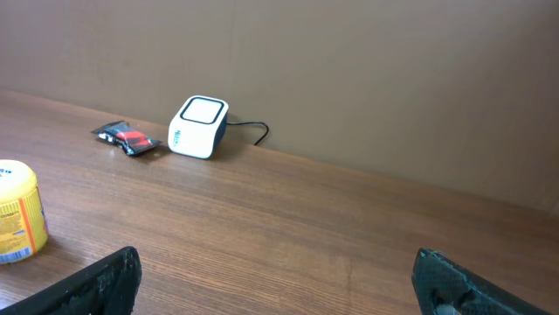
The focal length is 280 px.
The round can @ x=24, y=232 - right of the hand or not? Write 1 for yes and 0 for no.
0
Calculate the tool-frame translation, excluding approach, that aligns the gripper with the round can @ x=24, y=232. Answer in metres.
0.251 metres to the left, 0.112 metres down
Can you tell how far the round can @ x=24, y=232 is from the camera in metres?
0.277 metres
